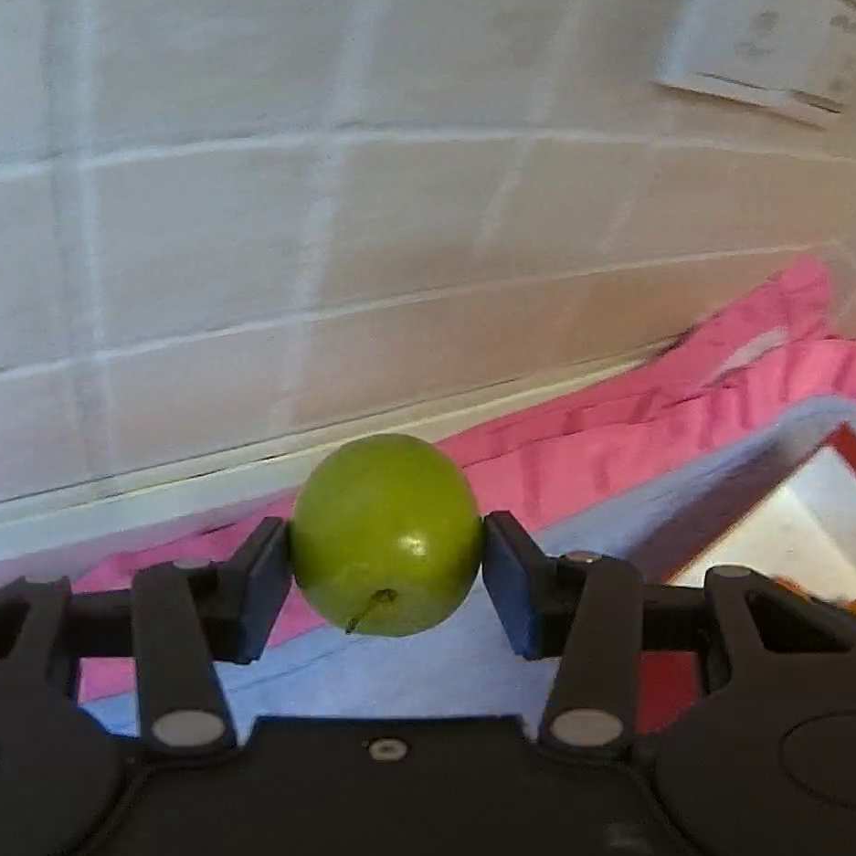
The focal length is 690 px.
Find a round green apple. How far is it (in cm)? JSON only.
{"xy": [385, 517], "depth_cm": 13.3}
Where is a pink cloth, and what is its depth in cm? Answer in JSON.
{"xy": [574, 451], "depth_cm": 34.7}
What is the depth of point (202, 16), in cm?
14.9
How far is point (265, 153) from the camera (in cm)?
18.9
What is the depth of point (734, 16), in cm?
21.6
